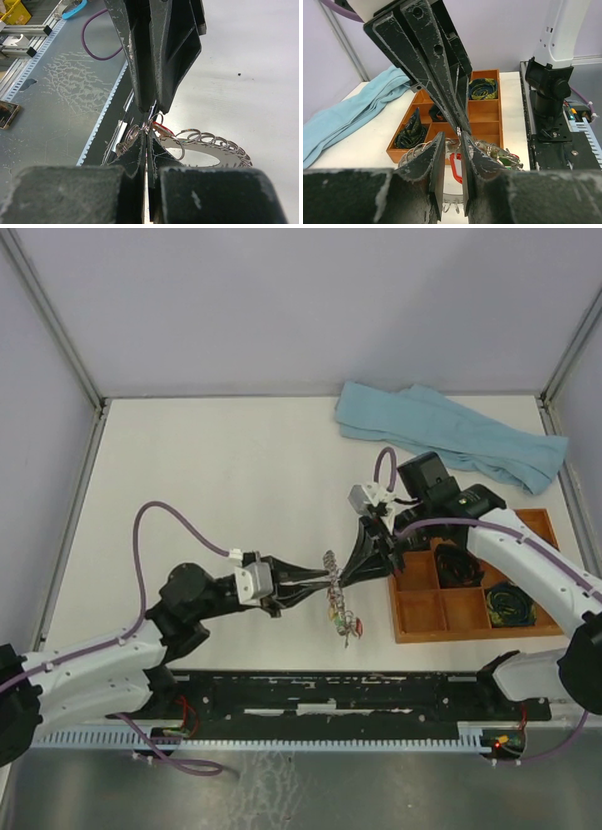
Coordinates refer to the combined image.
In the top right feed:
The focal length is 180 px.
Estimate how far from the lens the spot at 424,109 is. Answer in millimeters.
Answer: 533 mm.
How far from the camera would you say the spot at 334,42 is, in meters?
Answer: 0.750 m.
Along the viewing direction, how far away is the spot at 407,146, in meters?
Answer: 0.402 m.
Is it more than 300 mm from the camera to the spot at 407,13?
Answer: No.
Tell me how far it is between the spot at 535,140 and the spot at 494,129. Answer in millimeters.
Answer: 94 mm.
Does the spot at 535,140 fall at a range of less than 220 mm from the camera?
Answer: No.
